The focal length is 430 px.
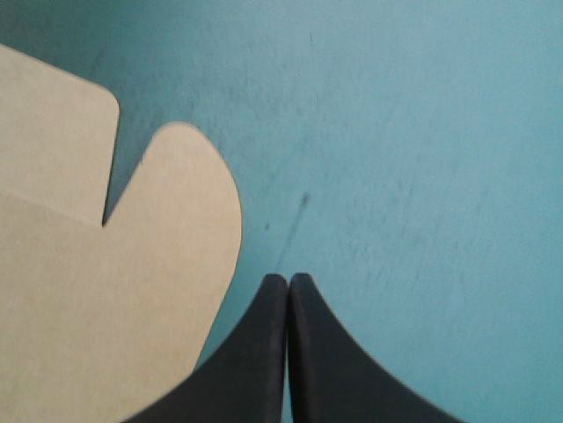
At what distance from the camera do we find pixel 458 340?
0.357 m

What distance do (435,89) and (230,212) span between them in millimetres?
210

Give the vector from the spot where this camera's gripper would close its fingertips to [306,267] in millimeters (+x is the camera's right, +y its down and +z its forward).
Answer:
(19, 28, 222)

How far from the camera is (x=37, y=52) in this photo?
0.330 metres

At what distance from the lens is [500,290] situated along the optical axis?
36.9cm

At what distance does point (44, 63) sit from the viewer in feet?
1.084

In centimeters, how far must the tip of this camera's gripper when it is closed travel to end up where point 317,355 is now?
4.4

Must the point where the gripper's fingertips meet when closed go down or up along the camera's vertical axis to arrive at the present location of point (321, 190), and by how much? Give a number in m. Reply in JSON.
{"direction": "up", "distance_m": 0.032}

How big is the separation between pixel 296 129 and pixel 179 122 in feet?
0.309

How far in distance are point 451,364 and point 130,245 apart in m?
0.270

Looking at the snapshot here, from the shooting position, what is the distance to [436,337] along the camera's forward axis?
354mm

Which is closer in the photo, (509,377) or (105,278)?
(105,278)

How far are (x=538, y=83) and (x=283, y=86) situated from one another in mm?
238

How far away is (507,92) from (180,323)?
0.343 metres

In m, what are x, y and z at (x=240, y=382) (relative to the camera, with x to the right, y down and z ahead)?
(-0.006, 0.031, 0.070)

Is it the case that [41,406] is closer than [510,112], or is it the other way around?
[41,406]

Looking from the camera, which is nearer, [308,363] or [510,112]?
[308,363]

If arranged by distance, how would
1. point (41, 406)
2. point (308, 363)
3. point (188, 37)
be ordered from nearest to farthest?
point (308, 363)
point (41, 406)
point (188, 37)

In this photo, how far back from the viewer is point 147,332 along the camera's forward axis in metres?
0.319

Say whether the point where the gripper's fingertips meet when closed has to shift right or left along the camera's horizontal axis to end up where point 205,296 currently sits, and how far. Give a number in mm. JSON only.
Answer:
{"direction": "left", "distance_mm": 58}

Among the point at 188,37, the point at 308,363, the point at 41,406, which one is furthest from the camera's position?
the point at 188,37

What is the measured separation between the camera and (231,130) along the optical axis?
0.349 metres

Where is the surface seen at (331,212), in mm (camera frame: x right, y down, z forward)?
(41, 18, 354)

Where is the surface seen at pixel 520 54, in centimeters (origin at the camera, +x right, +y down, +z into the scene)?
(22.0, -12.6, 40.3)

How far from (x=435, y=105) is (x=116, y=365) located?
0.328m

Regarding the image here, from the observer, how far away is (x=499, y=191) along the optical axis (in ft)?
1.250

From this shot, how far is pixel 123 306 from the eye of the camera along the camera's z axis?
0.318 meters
